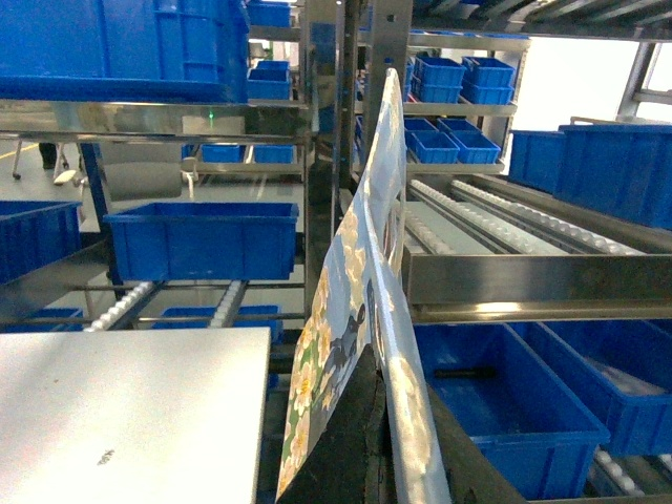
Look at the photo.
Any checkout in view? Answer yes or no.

no

